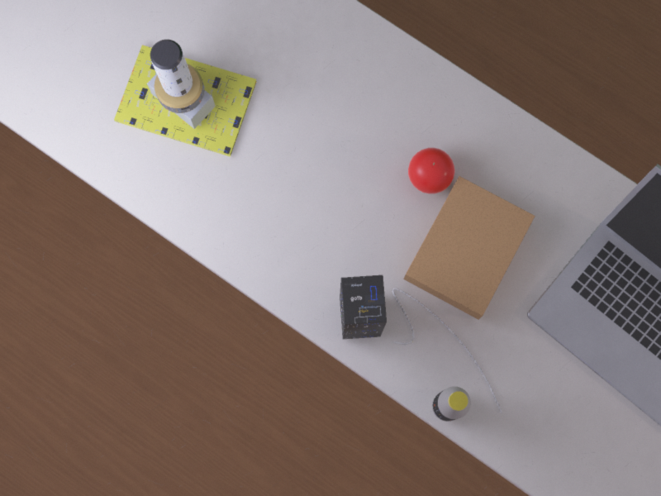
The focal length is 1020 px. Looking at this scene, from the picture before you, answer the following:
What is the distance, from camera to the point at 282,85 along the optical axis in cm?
189.4

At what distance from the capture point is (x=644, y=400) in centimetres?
176.5

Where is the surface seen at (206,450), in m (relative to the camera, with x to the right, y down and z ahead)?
(-0.304, 0.494, 2.496)

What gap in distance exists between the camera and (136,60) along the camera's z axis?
189.1 centimetres

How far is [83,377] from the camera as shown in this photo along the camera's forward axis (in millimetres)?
2531

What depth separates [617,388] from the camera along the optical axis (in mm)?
1770

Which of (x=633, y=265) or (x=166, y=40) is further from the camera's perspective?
(x=633, y=265)

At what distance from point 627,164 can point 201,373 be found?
1.218 m

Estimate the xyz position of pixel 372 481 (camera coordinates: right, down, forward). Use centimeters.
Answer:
(10.1, 56.8, 248.2)

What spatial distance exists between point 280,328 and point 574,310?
0.946 metres

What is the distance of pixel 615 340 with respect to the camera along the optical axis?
1787 mm

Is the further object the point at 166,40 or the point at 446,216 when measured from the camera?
the point at 446,216

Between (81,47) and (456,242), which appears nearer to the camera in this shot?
(456,242)

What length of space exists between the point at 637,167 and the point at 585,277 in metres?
0.942

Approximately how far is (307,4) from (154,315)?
0.979 meters

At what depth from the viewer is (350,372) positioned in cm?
253.5

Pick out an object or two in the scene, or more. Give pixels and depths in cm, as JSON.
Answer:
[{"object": "box", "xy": [363, 307], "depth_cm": 160.9}, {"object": "book", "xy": [171, 126], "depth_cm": 186.6}]

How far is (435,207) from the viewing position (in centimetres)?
184.7
